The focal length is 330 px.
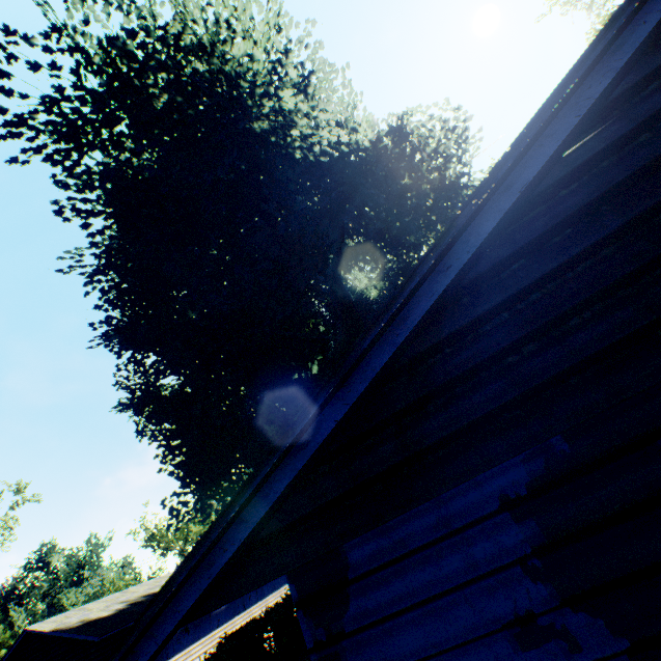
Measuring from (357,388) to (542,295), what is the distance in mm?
1403

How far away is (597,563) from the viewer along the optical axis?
176 cm

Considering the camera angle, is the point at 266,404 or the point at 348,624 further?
the point at 266,404

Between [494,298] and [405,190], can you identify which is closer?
[494,298]

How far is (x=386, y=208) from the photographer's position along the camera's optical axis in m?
14.7

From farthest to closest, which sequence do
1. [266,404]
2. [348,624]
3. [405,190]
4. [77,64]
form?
[266,404]
[405,190]
[77,64]
[348,624]

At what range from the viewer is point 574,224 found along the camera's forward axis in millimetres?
2277

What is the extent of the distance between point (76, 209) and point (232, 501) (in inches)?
611

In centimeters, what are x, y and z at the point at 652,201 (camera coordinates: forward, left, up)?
(211, -204, 82)

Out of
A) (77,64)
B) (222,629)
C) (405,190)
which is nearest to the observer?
(77,64)

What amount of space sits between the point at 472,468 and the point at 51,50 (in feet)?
46.4

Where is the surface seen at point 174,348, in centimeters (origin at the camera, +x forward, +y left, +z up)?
(1739, 817, -92)

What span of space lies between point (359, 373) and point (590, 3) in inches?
1156

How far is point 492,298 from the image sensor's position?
238cm

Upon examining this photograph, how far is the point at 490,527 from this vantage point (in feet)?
6.58

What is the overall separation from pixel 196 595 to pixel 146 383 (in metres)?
24.0

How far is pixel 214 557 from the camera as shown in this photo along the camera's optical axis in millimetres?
2195

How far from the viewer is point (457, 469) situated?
85.4 inches

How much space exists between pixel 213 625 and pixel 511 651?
7.89ft

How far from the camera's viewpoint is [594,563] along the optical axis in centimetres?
176

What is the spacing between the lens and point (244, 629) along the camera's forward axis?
41.5ft

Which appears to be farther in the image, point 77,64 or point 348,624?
point 77,64

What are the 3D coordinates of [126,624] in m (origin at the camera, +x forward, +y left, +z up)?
(17.82, 10.97, -15.75)
